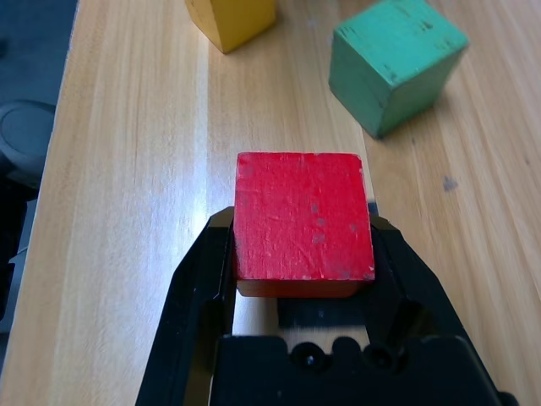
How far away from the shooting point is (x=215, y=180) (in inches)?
6.86

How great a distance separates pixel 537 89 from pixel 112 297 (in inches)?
9.38

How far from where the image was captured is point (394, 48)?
14.7 centimetres

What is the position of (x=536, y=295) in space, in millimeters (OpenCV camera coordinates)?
(113, 39, 137)

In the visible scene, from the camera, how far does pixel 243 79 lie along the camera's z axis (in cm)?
19.6

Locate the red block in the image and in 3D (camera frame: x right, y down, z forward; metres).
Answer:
(303, 217), at (0.013, 0.005, 0.110)

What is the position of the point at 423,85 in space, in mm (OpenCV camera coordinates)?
(73, -54, 153)

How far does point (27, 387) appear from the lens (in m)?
0.144

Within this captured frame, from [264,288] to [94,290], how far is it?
94mm

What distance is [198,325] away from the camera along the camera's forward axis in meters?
0.075

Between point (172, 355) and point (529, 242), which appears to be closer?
point (172, 355)

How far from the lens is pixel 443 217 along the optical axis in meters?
0.154

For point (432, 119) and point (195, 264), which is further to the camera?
point (432, 119)

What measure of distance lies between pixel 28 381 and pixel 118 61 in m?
0.181

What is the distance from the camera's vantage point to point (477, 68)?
0.181m

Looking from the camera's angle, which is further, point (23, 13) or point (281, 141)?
point (23, 13)

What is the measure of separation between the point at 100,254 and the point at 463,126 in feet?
0.639

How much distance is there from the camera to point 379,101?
6.02 inches
